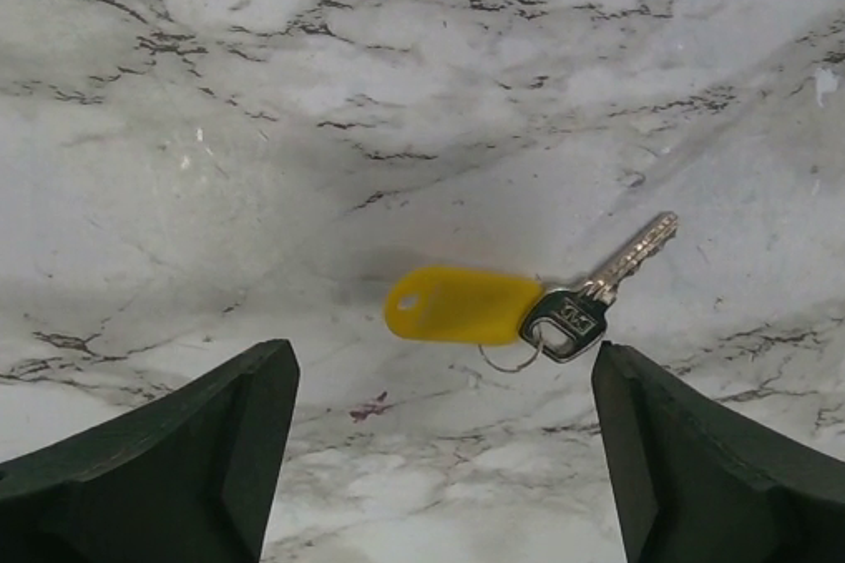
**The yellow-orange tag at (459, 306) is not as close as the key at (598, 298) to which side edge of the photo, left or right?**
Right.

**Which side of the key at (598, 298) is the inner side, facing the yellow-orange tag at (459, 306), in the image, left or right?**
Left.

